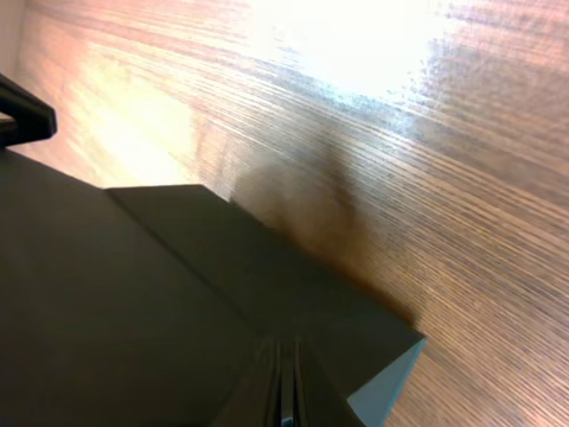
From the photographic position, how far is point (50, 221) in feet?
0.57

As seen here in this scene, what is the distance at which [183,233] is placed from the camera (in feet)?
0.75

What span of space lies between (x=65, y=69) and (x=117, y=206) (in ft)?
1.48

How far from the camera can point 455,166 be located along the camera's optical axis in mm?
201

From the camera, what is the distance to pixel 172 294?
163mm

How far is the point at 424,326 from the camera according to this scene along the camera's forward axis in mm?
213

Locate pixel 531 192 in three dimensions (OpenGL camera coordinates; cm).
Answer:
(11.7, 1.0, -17.9)

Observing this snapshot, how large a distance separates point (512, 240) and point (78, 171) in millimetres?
523

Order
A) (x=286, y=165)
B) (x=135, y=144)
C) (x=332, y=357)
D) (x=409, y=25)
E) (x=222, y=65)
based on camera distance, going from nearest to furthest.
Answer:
(x=332, y=357), (x=409, y=25), (x=286, y=165), (x=222, y=65), (x=135, y=144)

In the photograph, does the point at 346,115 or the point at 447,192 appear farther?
the point at 346,115

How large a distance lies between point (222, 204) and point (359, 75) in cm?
14.1

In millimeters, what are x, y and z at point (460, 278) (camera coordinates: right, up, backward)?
(92, -34, -200)

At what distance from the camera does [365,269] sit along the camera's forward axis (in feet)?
0.78

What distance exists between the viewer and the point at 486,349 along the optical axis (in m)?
0.19

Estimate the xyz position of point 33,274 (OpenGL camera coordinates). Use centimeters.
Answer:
(-8.7, -2.1, -13.4)

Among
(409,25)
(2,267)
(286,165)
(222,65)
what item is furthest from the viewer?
(222,65)

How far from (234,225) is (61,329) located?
0.533 ft

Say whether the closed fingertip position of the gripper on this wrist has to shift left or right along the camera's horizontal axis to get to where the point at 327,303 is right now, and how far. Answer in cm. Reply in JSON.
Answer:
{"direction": "right", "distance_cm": 2.3}

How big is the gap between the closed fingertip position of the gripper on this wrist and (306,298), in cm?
11.4

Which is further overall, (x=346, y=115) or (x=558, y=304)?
(x=346, y=115)

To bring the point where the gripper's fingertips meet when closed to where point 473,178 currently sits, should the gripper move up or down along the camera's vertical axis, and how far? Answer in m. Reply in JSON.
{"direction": "up", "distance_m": 0.053}

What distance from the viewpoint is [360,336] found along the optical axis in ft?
0.62

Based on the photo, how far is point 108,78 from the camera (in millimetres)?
468

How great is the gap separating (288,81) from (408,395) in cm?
21.9

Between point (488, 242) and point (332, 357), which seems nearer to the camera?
point (332, 357)

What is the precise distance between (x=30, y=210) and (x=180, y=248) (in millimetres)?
71

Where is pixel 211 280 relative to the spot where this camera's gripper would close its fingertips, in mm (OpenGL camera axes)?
(-36, 2, -93)
